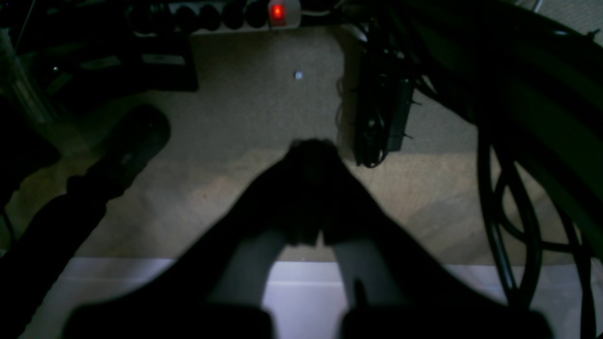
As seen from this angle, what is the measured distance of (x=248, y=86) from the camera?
26.01 inches

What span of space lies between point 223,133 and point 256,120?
112 mm

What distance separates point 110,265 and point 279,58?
1.14 meters

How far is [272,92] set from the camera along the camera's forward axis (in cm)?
66.9

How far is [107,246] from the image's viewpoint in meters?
1.10

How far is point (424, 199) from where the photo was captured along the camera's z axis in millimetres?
898

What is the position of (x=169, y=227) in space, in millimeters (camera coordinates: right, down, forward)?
(-544, 221, 1014)

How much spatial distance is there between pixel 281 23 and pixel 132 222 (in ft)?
3.14

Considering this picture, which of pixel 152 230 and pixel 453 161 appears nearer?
pixel 453 161

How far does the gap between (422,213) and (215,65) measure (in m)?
0.83

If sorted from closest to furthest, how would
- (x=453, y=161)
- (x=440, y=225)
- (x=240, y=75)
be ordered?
1. (x=240, y=75)
2. (x=453, y=161)
3. (x=440, y=225)

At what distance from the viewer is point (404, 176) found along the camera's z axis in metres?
0.84

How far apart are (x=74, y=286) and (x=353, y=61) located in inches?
53.87

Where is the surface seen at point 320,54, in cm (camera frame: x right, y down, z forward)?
(3.2, -27.9, 60.7)

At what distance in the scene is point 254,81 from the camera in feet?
2.14

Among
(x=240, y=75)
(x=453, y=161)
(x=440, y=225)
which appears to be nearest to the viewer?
(x=240, y=75)

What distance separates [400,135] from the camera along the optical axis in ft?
2.13

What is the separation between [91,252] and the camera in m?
1.14

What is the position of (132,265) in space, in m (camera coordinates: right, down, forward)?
(-0.752, 0.403, 1.098)

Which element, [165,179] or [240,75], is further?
[165,179]

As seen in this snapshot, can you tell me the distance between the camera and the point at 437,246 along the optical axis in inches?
41.49

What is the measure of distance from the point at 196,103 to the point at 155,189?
388 mm

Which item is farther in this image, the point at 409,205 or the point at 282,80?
the point at 409,205
